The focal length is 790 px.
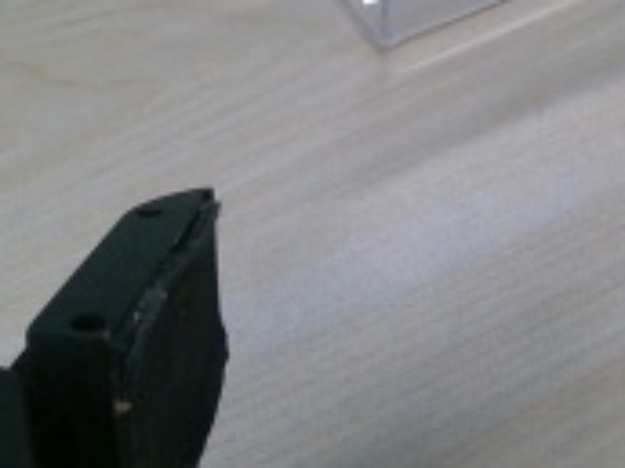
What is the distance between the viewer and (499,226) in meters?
0.160

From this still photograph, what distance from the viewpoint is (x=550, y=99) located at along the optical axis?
0.177 m

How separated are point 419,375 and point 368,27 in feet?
0.293

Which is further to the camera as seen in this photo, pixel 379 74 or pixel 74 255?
pixel 379 74

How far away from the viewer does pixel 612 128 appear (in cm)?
17.1

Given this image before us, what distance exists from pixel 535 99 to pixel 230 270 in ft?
0.260

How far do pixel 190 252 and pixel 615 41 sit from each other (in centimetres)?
14.0

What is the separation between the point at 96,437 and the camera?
0.233 feet

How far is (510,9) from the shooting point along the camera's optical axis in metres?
0.192

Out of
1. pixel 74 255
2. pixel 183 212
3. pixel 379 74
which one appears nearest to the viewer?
pixel 183 212

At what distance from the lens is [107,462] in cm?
7.1

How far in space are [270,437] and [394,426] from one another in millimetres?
22

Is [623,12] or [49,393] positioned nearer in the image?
[49,393]

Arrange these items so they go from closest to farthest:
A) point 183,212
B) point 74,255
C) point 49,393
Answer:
point 49,393
point 183,212
point 74,255

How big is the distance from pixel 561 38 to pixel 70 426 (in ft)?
0.508

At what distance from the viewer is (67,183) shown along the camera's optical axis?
17.1cm

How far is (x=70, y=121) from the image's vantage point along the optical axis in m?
0.179

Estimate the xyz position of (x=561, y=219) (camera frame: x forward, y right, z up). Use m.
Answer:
(0.160, 0.052, 0.003)

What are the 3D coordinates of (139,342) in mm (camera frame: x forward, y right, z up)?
(72, -15, -10)

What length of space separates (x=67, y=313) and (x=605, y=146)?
0.132 meters

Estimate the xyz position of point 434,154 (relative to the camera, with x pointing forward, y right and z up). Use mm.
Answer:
(170, 27, 18)

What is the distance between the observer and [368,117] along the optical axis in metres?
0.177

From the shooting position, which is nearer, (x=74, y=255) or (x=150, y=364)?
(x=150, y=364)
